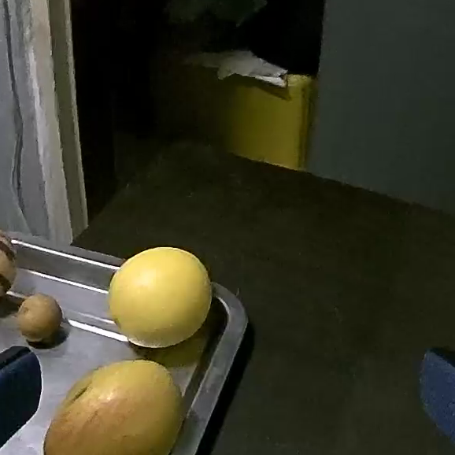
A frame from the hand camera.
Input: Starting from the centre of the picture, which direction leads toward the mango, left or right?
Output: left
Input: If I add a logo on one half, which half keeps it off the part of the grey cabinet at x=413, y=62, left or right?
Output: left
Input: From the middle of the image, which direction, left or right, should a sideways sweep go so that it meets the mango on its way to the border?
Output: left
